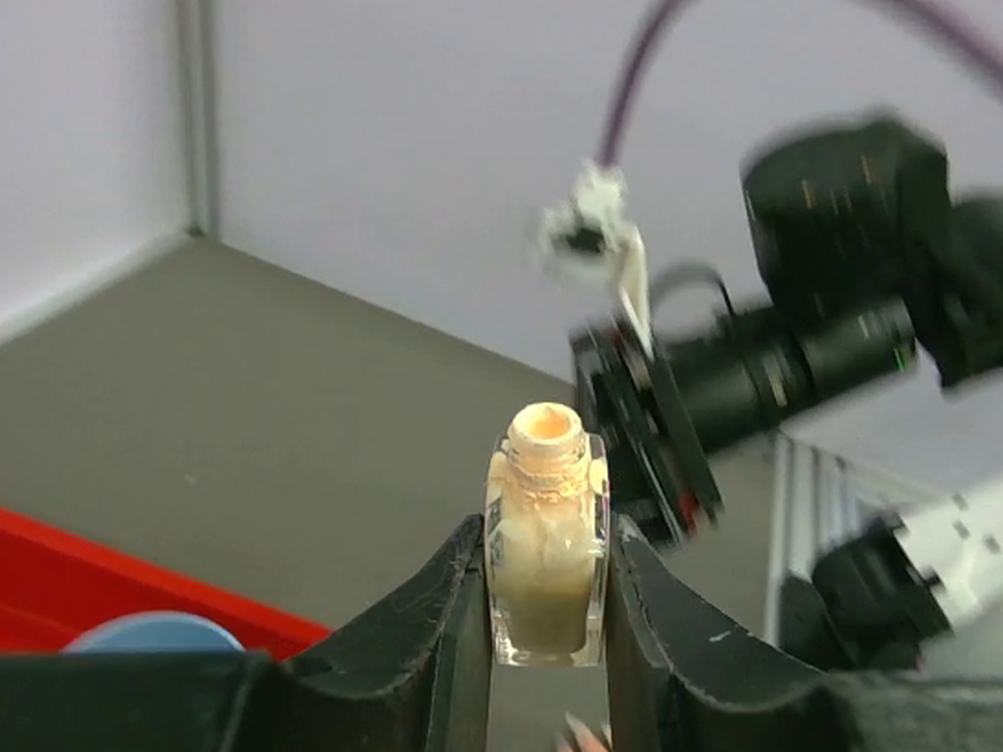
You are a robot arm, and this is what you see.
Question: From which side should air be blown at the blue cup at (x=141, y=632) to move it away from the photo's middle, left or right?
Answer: Right

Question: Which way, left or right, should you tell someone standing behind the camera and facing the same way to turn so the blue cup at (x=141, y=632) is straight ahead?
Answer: Left

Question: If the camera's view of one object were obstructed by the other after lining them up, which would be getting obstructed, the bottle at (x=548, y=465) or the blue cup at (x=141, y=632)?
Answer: The blue cup

